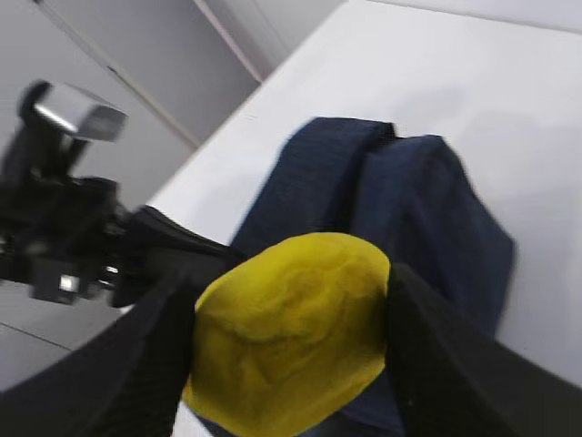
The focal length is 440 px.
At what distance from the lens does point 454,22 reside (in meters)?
0.570

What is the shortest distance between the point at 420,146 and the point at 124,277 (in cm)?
18.9

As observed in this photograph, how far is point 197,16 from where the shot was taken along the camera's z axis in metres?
1.182

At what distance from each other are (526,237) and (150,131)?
41.62 inches

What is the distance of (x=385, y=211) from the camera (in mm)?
252

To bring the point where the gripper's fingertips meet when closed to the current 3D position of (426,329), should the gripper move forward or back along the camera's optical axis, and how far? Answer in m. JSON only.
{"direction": "back", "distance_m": 0.034}

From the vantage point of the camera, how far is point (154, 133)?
1.236 meters

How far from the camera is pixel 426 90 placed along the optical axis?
532 mm

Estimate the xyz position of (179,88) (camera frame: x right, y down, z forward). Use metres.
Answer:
(-0.310, -0.310, 1.226)

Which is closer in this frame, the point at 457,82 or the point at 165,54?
the point at 457,82

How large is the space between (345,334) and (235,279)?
0.101ft

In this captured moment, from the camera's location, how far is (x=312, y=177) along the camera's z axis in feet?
0.898

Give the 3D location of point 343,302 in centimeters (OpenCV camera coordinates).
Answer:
(1.2, 2.4, 10.8)

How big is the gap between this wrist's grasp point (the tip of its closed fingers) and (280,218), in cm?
15.1

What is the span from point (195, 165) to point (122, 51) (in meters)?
0.558

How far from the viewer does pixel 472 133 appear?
0.461 m

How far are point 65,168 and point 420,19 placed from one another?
51.3 centimetres

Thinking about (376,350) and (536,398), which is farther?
(376,350)

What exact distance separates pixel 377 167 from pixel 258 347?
0.182m

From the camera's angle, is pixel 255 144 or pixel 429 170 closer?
pixel 429 170

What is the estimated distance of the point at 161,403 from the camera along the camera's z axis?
9.0cm

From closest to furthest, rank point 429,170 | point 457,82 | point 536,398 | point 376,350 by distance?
point 536,398 → point 376,350 → point 429,170 → point 457,82

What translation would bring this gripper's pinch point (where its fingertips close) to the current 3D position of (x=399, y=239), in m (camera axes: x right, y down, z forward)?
(0.060, -0.004, 0.127)

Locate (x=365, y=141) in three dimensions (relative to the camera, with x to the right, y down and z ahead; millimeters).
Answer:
(45, -38, 278)

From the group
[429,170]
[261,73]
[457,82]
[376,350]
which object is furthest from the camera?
[261,73]

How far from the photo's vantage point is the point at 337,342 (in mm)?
106

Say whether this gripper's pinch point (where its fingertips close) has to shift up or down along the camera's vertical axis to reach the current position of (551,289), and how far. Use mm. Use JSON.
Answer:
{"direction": "down", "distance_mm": 42}
